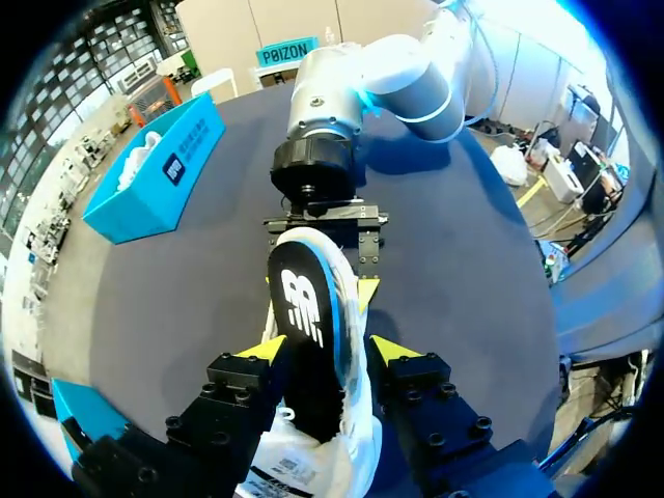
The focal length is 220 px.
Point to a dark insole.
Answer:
(302, 300)

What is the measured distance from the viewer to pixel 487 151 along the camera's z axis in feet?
4.640

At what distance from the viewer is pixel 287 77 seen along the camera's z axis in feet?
3.848

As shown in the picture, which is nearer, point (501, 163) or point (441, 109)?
point (441, 109)

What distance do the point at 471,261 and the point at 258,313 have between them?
0.939 feet

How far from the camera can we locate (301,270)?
12.7 centimetres

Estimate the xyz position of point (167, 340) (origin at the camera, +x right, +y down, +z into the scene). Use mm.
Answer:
(-253, 135, 253)

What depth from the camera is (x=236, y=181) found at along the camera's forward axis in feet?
1.259

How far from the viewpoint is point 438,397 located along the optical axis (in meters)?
0.059

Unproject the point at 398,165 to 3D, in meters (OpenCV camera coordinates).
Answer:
(0.118, -0.153, 0.344)

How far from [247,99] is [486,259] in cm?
87.0

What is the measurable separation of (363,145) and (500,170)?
4.997 feet

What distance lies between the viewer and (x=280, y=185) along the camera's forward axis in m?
0.182

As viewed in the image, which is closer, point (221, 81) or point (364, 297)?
point (364, 297)

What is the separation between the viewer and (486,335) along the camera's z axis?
20.4 centimetres

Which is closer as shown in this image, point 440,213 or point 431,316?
point 431,316

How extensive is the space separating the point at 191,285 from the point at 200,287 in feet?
0.072

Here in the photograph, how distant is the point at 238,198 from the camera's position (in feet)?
1.175
